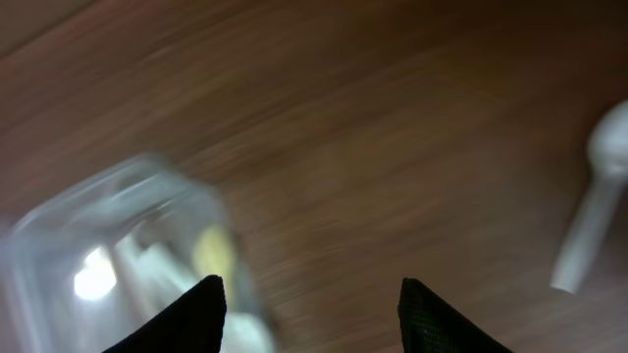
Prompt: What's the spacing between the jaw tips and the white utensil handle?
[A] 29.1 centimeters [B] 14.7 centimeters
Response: A

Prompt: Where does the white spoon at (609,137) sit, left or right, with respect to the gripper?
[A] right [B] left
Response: A

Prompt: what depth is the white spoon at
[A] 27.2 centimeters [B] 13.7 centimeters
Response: A

